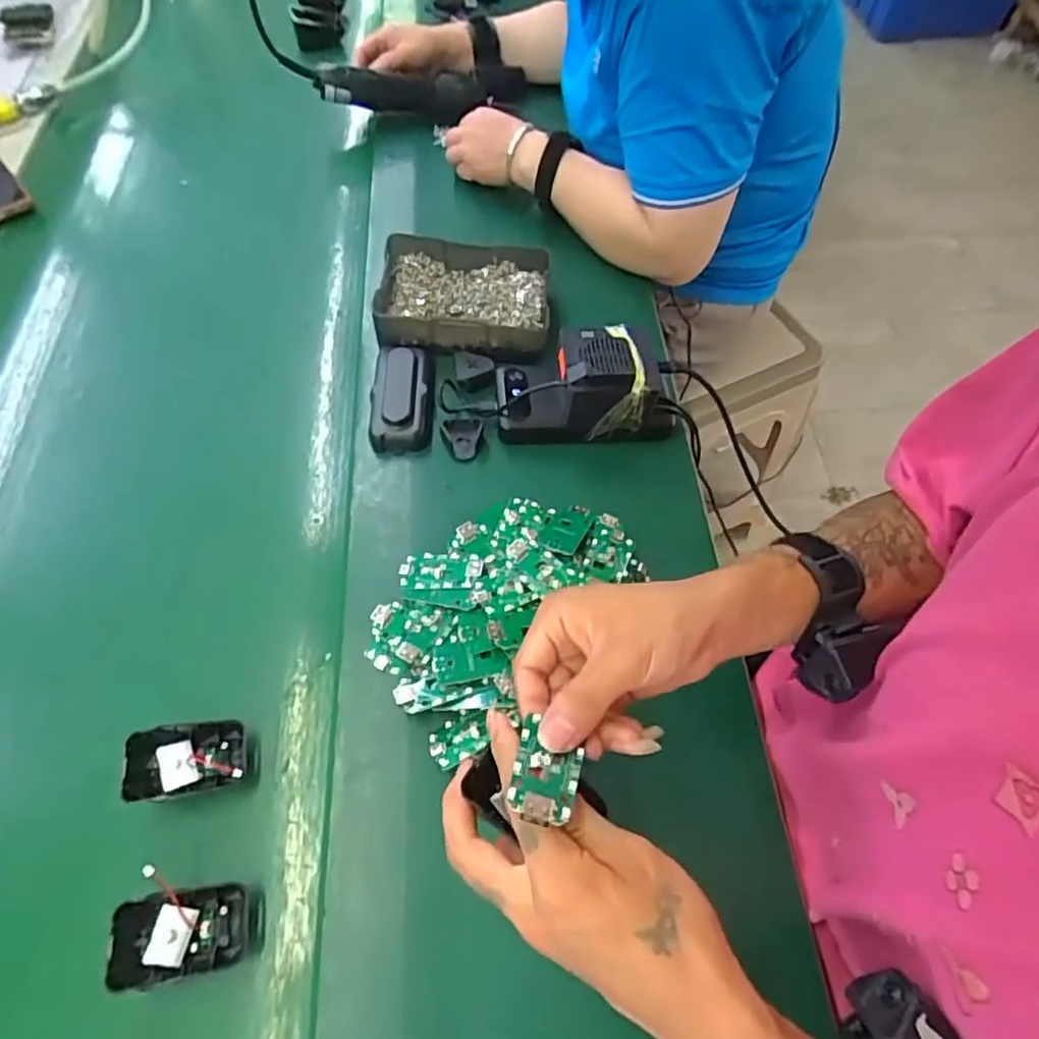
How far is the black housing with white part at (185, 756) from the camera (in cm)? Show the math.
Edge pixels: (123, 771), (250, 753)
Physical span ≈ 8.3 cm
Apparent span = √((250 − 123)² + (771 − 753)²) = 128 px
Focal length ≈ 630 px
Depth = focal length × physical span ÷ apparent span = 630 × 8.3 ÷ 128 = 40.9 cm
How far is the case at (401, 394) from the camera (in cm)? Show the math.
Edge pixels: (406, 346), (398, 454)
Physical span ≈ 9.5 cm
Apparent span = √((406 − 398)² + (454 − 346)²) = 108 px
Depth = focal length × physical span ÷ apparent span = 630 × 9.5 ÷ 108 = 55.4 cm
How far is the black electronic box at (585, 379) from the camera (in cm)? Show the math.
Edge pixels: (497, 390), (664, 383)
Physical span ≈ 14.2 cm
Apparent span = √((664 − 497)² + (390 − 383)²) = 167 px
Depth = focal length × physical span ÷ apparent span = 630 × 14.2 ÷ 167 = 53.6 cm
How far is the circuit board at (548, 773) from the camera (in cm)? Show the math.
Edge pixels: (540, 716), (516, 815)
Physical span ≈ 4.8 cm
Apparent span = √((540 − 516)² + (815 − 716)²) = 102 px
Depth = focal length × physical span ÷ apparent span = 630 × 4.8 ÷ 102 = 29.6 cm
